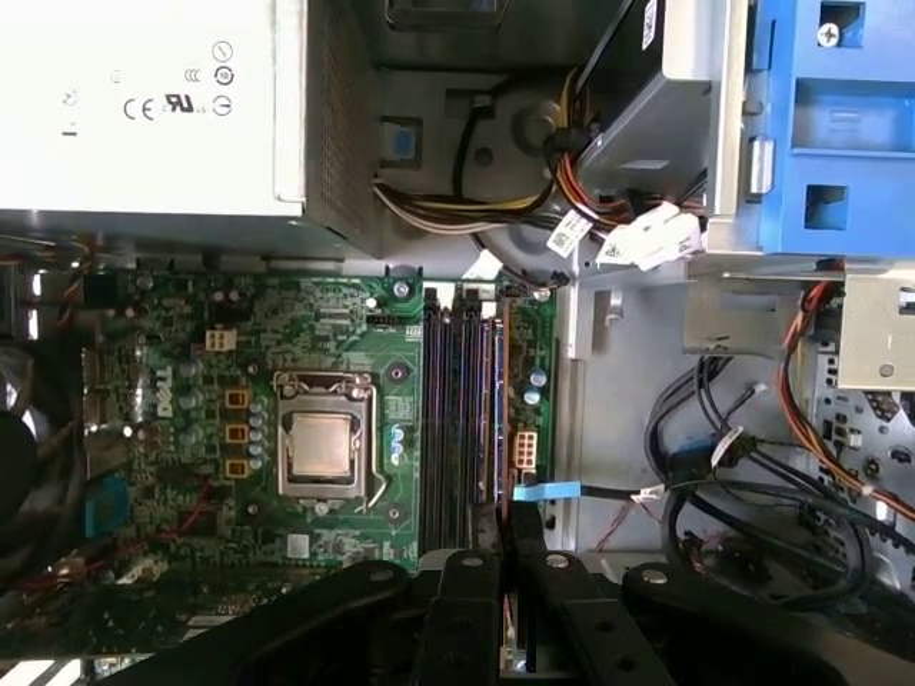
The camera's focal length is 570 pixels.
### For my lab report, what is the width of the CPU socket? Report lengths in meters. Just the number.
0.049

### How far away does the CPU socket sit from the point where this was shot? Report lengths in meters. Just the number.
0.291

